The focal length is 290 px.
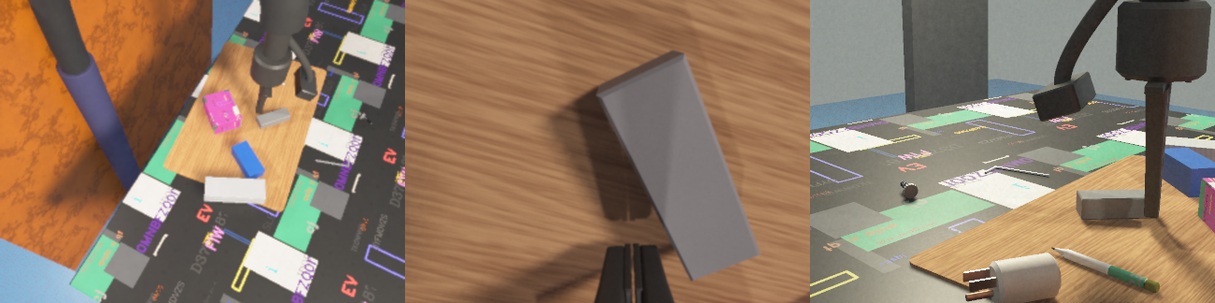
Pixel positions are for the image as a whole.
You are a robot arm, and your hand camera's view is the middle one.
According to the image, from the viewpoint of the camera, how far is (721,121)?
96 mm

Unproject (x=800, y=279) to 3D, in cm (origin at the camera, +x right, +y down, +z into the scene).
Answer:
(8.1, 5.4, 12.0)

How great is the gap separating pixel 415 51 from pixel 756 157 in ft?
0.37

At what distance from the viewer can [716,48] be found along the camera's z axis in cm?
8.7

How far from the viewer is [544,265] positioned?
0.12 metres

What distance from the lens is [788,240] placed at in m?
0.11

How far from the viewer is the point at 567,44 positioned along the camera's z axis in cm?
8.9

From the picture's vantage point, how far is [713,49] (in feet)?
0.29

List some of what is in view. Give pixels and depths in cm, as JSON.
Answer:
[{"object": "block", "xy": [679, 163], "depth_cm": 8.1}]

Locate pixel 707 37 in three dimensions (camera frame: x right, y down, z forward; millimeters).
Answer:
(30, -35, 86)

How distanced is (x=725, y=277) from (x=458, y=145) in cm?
11.4

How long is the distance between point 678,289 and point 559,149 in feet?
0.25

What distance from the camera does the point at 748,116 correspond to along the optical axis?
0.10 meters

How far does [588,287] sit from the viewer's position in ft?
0.40

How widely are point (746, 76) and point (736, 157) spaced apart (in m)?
0.03
